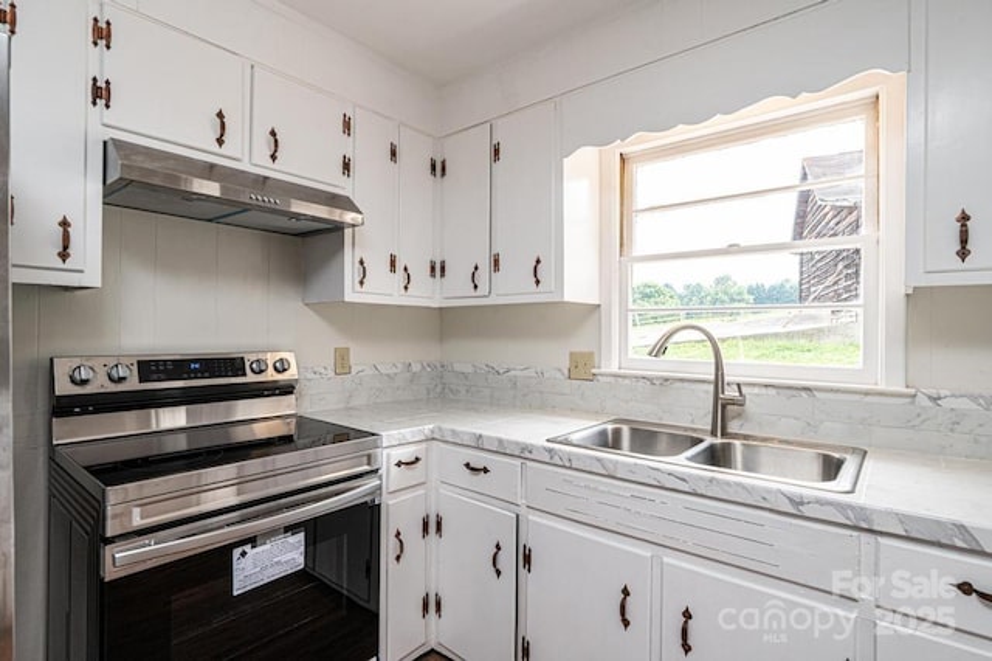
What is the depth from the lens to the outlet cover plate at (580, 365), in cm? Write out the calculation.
Edge pixels: (581, 350), (581, 380)
True size across the line of sight ≈ 13.5 cm
Size in the image = 380 - 350 = 30 px
Focal length ≈ 500 px
Depth = focal length * true size / size in the image = 500 * 13.5 / 30 = 225.0 cm
